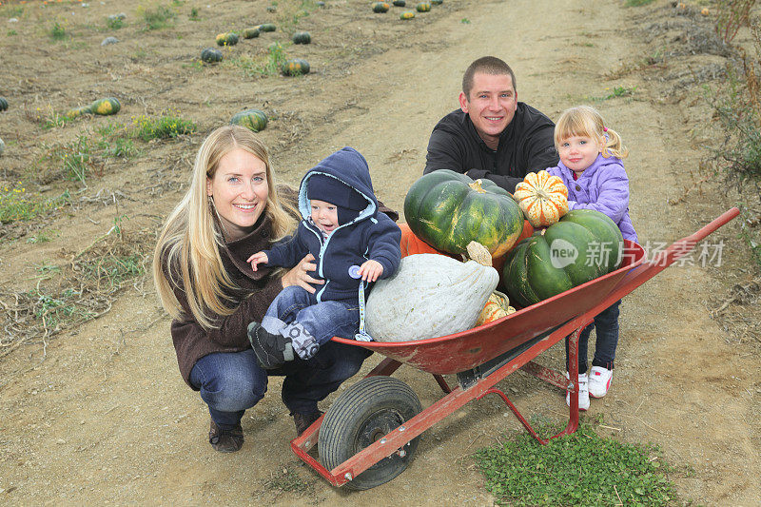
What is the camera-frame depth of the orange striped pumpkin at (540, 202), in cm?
330.3
